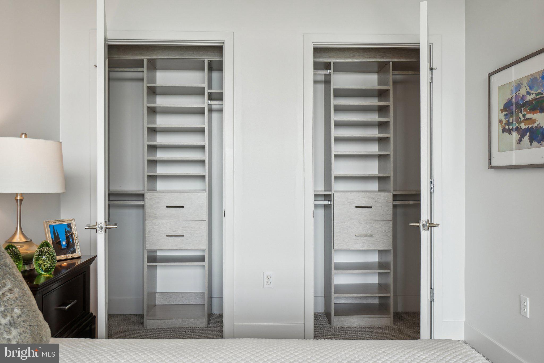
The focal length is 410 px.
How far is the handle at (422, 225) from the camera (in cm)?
230.4
